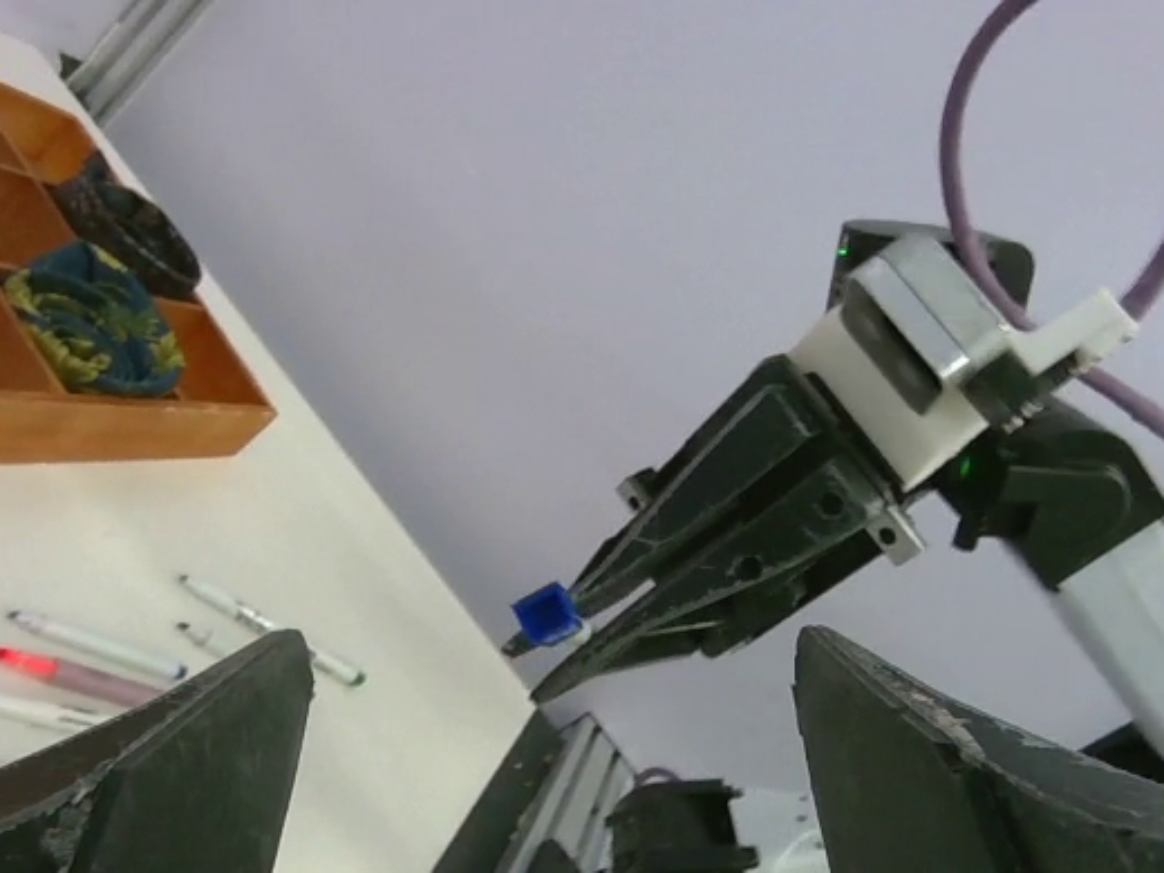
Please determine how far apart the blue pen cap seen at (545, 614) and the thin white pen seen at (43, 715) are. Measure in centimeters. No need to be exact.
25 centimeters
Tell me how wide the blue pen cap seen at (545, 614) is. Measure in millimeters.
14 millimeters
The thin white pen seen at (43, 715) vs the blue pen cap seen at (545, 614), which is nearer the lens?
the blue pen cap
